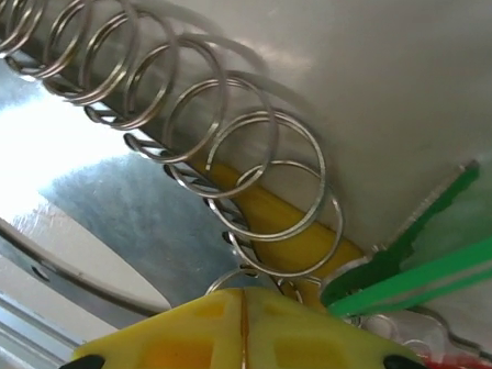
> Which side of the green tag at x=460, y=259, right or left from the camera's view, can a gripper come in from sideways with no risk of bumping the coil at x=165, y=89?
right
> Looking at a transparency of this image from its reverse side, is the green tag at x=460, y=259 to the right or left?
left
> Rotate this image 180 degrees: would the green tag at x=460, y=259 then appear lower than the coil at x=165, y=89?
no
